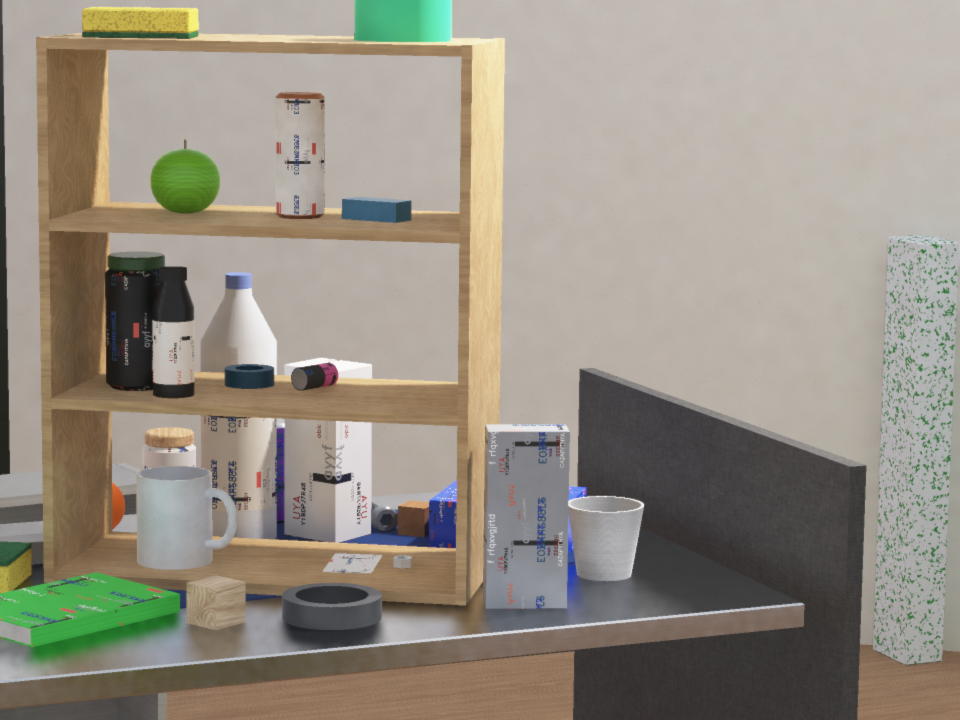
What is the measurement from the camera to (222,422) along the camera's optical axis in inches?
117.72

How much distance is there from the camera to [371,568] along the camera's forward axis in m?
2.85

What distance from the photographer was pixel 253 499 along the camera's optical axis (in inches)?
118.38

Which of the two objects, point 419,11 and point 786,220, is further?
point 786,220

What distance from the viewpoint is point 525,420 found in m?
6.16

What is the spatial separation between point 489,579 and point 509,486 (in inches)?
4.01

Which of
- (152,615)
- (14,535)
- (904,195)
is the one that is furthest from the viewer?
(904,195)

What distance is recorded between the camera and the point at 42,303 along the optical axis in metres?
2.77

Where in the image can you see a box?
[526,516]

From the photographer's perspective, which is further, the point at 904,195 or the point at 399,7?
the point at 904,195

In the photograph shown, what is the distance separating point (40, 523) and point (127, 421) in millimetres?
3313

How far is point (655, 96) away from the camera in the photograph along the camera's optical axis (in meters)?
5.97

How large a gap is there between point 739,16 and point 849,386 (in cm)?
88.1

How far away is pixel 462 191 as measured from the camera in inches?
105.51

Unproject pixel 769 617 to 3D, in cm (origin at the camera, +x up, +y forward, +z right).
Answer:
(-27.4, 276.9, 30.8)

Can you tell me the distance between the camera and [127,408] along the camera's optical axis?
9.111 feet

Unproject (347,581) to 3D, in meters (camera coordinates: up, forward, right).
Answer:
(-0.239, 2.798, -0.143)

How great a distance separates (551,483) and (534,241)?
133.56 inches
